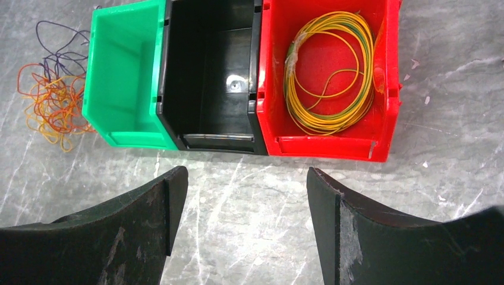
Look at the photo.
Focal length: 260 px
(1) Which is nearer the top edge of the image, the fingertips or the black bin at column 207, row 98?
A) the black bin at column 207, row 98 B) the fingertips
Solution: A
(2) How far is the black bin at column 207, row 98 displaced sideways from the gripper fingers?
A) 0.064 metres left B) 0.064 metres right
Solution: A
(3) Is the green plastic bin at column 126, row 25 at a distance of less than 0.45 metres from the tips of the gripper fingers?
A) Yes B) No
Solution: A
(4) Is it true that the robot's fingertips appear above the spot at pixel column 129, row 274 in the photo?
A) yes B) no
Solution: A
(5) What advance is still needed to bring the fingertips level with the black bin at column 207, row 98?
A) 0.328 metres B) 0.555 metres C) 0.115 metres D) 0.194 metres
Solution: D
